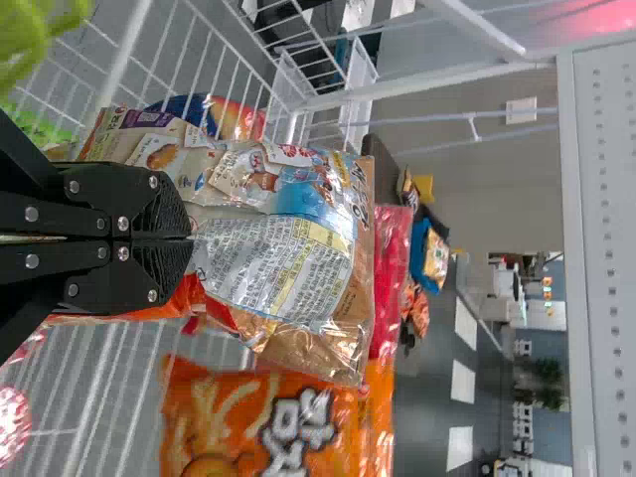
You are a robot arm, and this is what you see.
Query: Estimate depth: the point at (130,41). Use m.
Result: about 0.351 metres
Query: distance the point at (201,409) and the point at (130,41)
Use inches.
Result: about 13.5 inches
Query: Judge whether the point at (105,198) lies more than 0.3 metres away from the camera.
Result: no
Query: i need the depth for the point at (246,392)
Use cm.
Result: about 36.0 centimetres
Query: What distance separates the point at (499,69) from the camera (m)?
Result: about 0.447 metres
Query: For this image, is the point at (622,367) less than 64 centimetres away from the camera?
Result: yes
